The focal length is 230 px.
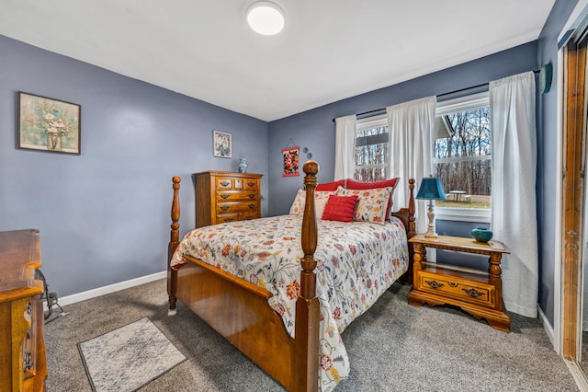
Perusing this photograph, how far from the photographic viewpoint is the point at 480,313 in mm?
1885

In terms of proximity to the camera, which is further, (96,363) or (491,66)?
(491,66)

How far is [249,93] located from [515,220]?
3.27 metres

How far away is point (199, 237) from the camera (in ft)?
6.14

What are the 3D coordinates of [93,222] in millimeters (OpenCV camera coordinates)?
(-2127, 277, 2488)

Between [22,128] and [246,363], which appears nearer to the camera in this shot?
[246,363]

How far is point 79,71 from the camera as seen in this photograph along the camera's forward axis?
241cm

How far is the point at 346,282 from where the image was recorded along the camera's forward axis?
1444 mm

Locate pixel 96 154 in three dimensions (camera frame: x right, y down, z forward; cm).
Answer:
(-212, -45, 251)

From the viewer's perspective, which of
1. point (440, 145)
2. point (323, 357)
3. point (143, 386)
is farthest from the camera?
point (440, 145)

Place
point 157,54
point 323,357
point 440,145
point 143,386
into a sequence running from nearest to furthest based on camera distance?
point 323,357 → point 143,386 → point 157,54 → point 440,145

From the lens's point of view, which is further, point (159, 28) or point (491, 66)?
point (491, 66)

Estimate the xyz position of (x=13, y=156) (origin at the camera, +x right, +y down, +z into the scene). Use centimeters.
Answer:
(-248, -35, 208)

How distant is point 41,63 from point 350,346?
12.0 ft

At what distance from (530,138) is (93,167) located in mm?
4231

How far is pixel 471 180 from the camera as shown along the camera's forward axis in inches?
101

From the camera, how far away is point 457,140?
8.76ft

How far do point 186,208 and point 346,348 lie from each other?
2698 millimetres

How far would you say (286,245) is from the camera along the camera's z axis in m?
1.40

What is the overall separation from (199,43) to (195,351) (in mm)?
2528

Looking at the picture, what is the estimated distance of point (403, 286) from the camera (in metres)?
2.66

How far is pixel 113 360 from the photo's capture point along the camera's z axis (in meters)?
1.53

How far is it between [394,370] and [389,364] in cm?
5
